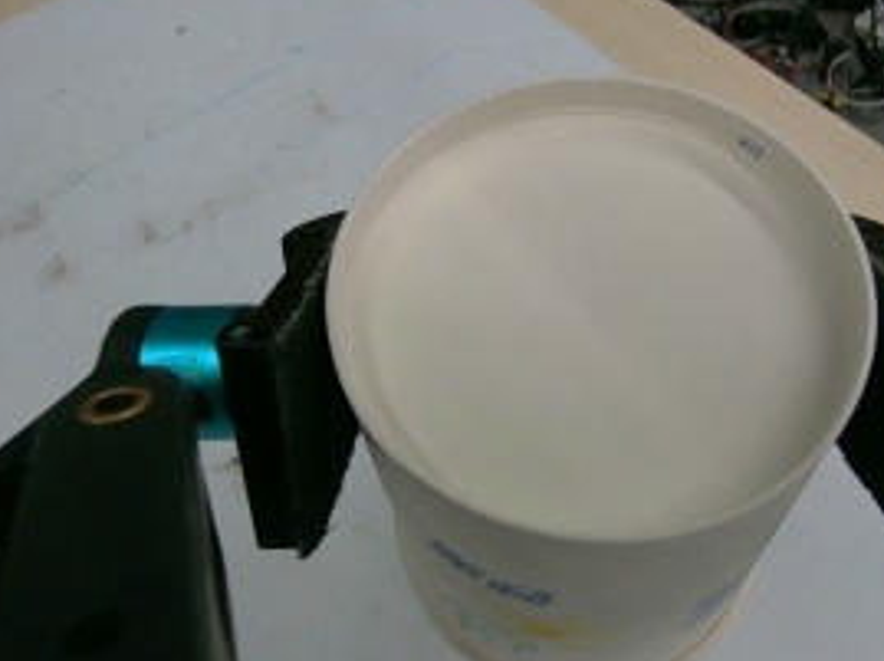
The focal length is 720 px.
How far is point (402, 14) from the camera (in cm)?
37.8
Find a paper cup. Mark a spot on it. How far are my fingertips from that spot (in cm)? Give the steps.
Where the fingertips would meet: at (581, 340), depth ≈ 11.2 cm
Paper cup: at (599, 294), depth ≈ 8.8 cm
Forward = object depth - fingertip depth = 8.8 - 11.2 = -2.4 cm
Right of the fingertips ≈ 0.0 cm
Down from the fingertips ≈ -0.7 cm
Distance = √(forward² + right² + down²) = √((-2.4)² + 0.0² + (-0.7)²) = 2.5 cm
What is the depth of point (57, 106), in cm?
34.9
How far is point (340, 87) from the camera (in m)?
0.352
